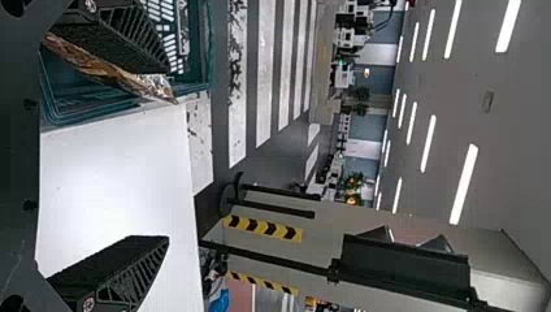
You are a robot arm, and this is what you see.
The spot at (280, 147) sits 4564 millimeters from the camera.
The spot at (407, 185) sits 7559 millimeters from the camera.
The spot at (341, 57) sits 9452 millimeters from the camera.
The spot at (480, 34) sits 4085 millimeters from the camera.
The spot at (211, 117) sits 2324 millimeters from the camera.
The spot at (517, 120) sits 2809 millimeters from the camera.
